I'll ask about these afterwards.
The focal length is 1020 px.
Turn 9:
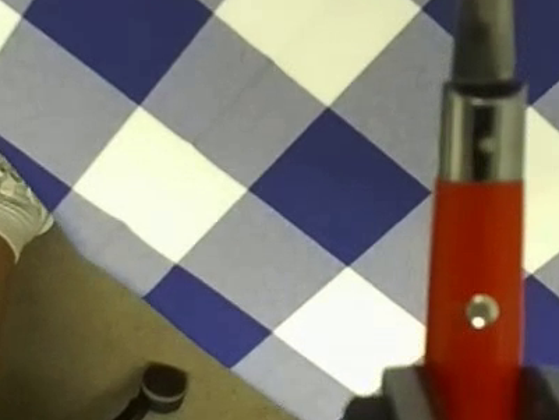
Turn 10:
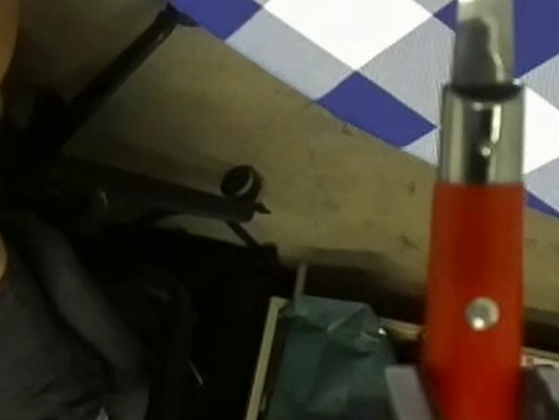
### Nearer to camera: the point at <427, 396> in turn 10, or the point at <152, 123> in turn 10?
The point at <427, 396> in turn 10.

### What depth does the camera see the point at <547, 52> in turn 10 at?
Approximately 0.366 metres.

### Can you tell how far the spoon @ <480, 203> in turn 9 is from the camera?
Approximately 0.162 metres.

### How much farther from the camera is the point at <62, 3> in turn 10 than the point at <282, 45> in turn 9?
1.002 metres.

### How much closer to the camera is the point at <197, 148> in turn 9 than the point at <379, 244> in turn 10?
1.222 metres.

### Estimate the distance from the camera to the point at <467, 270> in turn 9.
Approximately 0.161 metres.

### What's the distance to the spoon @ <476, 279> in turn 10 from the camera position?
Approximately 0.159 metres.

